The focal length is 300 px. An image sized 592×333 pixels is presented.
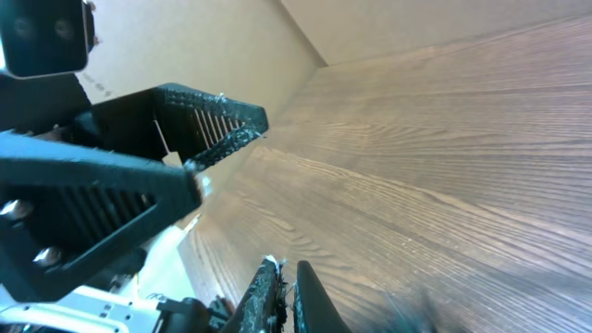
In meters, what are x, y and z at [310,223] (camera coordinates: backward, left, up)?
(-0.597, -0.034, -0.116)

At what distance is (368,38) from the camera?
832 mm

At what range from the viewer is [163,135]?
205 millimetres

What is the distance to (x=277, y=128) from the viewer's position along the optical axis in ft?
3.338

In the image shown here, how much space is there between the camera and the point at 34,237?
10.9 cm

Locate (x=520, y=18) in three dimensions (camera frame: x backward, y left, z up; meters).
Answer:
(-0.540, -0.412, 0.267)

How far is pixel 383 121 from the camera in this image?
25.58 inches

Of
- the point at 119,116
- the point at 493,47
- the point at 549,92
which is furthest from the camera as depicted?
the point at 493,47

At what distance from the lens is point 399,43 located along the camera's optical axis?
2.530 feet

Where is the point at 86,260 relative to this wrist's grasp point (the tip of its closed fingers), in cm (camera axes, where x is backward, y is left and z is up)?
(-1.4, 7.6, 0.0)

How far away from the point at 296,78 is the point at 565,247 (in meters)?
0.915

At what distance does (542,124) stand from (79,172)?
1.697 feet

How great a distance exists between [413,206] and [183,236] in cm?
75.8

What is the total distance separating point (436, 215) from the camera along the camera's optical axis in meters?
0.427

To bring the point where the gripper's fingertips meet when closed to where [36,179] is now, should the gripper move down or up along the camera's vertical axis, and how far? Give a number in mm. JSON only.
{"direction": "up", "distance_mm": 30}

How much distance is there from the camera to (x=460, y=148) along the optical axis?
0.471 metres

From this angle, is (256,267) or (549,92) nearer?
(549,92)

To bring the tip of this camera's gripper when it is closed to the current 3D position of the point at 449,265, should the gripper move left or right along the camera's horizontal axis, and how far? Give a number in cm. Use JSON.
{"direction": "right", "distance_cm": 19.4}

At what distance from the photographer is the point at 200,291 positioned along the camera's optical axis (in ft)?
2.309

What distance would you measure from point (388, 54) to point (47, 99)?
822 mm

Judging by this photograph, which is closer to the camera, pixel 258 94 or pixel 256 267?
pixel 256 267

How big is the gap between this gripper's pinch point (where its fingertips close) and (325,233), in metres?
0.470

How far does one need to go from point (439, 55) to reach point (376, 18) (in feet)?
0.652

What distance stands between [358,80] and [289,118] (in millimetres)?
260

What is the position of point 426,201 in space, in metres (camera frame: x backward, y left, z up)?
(-0.452, -0.202, -0.055)

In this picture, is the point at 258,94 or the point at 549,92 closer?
the point at 549,92

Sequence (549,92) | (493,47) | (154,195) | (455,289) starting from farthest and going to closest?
(493,47)
(549,92)
(455,289)
(154,195)
